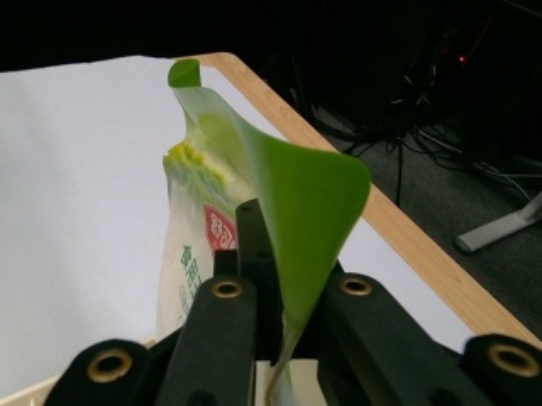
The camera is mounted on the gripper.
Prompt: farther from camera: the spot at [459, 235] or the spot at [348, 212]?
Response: The spot at [459, 235].

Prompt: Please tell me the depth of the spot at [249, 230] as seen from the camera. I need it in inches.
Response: 3.7 in.

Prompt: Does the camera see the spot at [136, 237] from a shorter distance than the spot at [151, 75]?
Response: Yep.

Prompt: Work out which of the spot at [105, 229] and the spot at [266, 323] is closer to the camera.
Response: The spot at [266, 323].

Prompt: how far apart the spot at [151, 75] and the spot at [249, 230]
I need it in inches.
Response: 20.6 in.

